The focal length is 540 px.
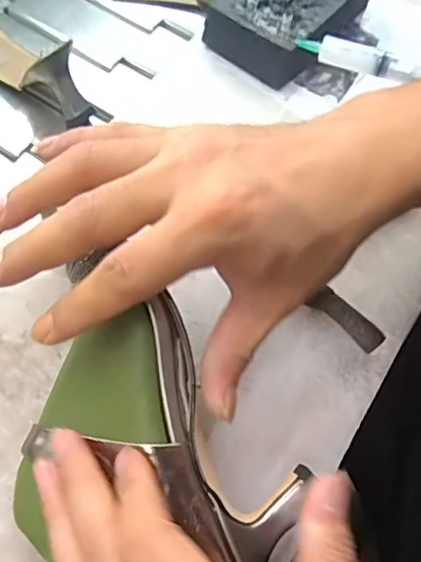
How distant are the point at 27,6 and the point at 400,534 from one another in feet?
1.99

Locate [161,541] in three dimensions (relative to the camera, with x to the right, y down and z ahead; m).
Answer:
(-0.017, 0.092, 0.179)

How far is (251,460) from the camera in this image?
29.6 cm

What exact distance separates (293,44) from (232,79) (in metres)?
0.05

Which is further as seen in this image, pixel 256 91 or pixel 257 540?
pixel 256 91

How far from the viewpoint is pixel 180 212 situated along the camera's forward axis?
206mm

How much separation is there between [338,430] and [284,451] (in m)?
0.04

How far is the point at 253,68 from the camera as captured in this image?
43.6 centimetres

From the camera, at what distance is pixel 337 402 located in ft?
1.04

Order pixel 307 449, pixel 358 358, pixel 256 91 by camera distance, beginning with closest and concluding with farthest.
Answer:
pixel 307 449
pixel 358 358
pixel 256 91

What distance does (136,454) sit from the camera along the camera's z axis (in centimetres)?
22.0

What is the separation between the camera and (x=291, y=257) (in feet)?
0.73

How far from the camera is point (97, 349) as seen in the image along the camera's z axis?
0.24m

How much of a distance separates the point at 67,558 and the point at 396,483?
0.39 meters

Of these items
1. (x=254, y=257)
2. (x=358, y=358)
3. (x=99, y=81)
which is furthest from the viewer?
(x=99, y=81)

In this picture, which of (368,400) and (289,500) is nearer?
(289,500)

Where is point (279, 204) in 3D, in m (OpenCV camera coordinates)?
(0.026, -0.029, 0.214)

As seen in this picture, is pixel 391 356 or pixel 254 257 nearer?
pixel 254 257

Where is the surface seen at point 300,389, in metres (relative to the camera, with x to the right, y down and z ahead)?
(0.053, 0.065, 0.320)

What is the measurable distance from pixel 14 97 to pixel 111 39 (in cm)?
11.5

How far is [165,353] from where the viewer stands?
0.792ft

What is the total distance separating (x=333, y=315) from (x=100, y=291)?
17.7 cm

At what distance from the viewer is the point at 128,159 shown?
23.2cm
